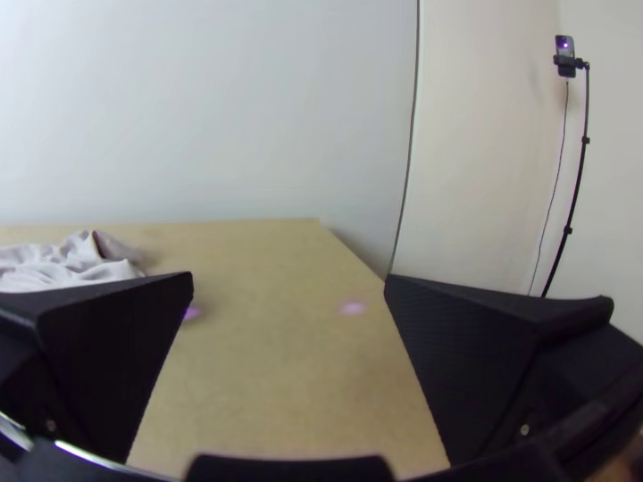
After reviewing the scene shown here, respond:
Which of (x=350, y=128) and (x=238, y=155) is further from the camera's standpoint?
(x=350, y=128)

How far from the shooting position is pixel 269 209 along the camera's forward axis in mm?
620

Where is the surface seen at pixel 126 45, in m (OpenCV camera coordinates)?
(-0.343, -0.343, 0.380)

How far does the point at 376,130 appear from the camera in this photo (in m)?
0.653

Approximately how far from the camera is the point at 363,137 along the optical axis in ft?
2.116

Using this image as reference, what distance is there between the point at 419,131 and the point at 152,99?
606 millimetres

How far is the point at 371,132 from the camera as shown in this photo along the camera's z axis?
0.649 meters

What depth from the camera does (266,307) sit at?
1.080 ft

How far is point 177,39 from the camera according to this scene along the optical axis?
0.417 meters

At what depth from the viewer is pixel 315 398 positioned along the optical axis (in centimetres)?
22.4

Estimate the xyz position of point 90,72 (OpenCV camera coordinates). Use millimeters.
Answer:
(-410, -293, 370)

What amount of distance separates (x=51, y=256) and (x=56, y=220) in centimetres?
20.0

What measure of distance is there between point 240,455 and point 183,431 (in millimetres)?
44

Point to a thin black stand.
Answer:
(580, 160)

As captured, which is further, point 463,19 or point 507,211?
point 507,211

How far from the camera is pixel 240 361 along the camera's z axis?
0.819 feet

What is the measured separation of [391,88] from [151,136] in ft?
1.723

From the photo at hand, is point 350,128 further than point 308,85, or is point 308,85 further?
point 350,128
